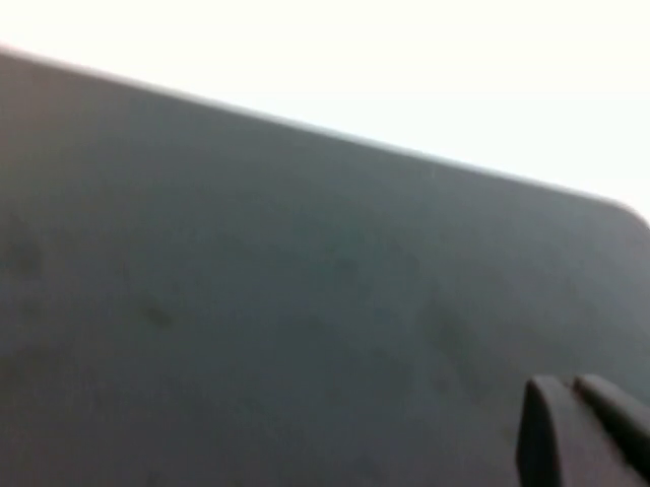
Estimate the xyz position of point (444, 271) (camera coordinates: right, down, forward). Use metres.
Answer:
(0.092, 0.011, 0.468)

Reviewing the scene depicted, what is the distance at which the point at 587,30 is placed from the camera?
0.568 meters

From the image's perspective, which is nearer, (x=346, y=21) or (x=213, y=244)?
(x=213, y=244)

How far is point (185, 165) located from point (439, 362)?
9.21 inches

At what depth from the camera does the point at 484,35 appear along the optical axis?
0.567 meters

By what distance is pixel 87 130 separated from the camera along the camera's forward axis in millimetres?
454

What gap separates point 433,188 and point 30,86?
347 mm

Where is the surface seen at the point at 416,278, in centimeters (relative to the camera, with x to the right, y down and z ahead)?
(6.8, 1.6, 44.9)

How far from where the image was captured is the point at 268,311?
366 millimetres

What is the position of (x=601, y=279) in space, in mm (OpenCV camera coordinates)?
(245, 20, 546)

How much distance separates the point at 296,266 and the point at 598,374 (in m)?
0.223

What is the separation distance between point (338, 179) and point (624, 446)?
1.464 feet

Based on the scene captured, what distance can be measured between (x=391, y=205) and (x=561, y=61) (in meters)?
0.227

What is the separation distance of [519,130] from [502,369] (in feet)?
1.041

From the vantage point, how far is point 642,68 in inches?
23.36

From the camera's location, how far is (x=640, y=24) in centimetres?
56.7

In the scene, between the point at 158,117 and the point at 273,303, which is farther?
the point at 158,117

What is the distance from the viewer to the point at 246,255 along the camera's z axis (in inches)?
15.85

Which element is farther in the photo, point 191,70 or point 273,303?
point 191,70

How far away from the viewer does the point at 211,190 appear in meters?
0.448

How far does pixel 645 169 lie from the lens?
2.180 feet
